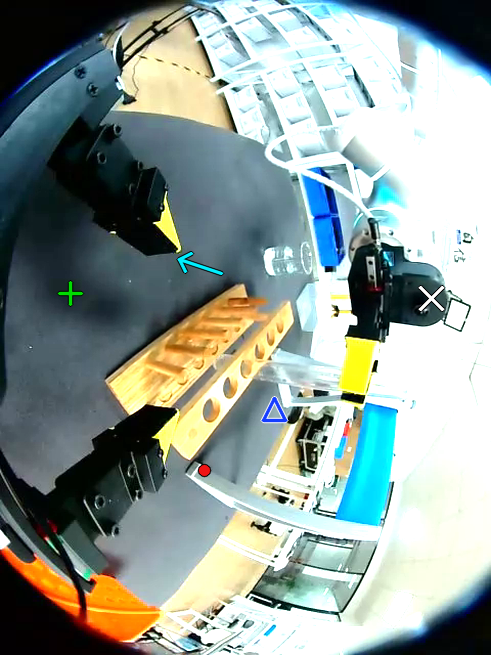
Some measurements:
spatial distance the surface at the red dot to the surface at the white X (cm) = 34.6
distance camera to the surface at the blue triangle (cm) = 47.8
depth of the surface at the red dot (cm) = 25.1
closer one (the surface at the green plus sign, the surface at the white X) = surface at the green plus sign
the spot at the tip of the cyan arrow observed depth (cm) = 24.0
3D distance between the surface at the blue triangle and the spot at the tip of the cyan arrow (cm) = 38.5
